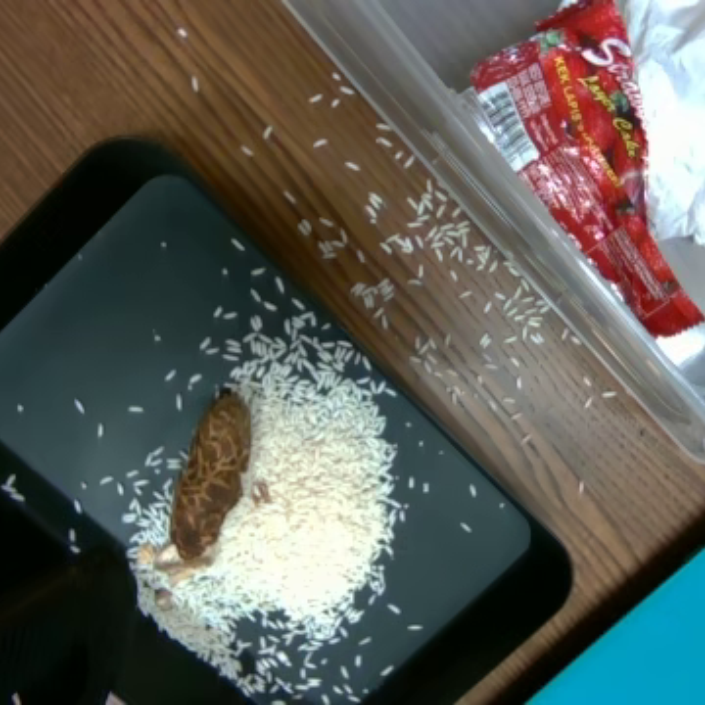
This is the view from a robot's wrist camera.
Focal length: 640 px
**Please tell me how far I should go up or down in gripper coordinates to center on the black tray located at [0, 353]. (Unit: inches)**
The gripper should go 2.0 in down.

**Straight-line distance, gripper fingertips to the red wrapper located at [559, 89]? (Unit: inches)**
It's 8.2 in.

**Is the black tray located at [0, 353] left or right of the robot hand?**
The answer is left.

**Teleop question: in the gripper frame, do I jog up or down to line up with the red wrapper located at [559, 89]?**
The gripper should go up.

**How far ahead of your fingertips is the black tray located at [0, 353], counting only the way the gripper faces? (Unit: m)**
Roughly 0.182 m.

